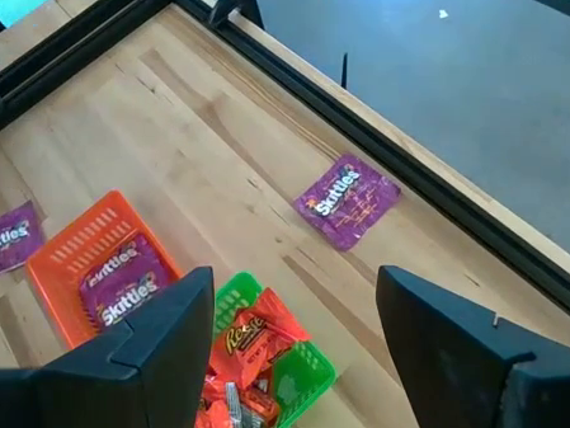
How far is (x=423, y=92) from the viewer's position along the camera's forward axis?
150.4cm

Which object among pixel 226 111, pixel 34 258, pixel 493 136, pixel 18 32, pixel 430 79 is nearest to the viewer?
pixel 34 258

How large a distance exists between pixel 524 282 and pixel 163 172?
1.234 ft

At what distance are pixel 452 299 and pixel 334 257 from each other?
0.312m

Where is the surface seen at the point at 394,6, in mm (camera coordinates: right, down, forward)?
(442, -842, 1696)

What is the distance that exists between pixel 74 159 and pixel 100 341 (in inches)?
19.51

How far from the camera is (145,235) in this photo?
1.332ft

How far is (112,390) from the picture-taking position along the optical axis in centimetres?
4.9

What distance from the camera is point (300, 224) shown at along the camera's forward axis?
0.416m

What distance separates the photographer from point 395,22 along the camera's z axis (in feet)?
5.454

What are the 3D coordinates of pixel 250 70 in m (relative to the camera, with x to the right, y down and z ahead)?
(-0.043, -0.177, 0.507)

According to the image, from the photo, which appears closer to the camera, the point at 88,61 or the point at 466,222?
the point at 466,222

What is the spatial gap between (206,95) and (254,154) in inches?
4.35

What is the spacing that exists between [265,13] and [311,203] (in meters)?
1.636

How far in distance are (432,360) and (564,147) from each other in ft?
5.040

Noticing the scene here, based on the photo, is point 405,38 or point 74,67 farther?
point 405,38

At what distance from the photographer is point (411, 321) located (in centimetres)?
8.8

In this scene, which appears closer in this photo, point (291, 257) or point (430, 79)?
point (291, 257)

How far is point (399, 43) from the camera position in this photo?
161.4cm

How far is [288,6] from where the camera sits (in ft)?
5.877

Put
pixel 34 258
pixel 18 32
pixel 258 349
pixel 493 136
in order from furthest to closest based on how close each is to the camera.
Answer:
pixel 493 136 > pixel 18 32 > pixel 34 258 > pixel 258 349

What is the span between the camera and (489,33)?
156.8 cm

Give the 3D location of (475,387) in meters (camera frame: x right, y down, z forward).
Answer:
(0.031, 0.028, 0.068)
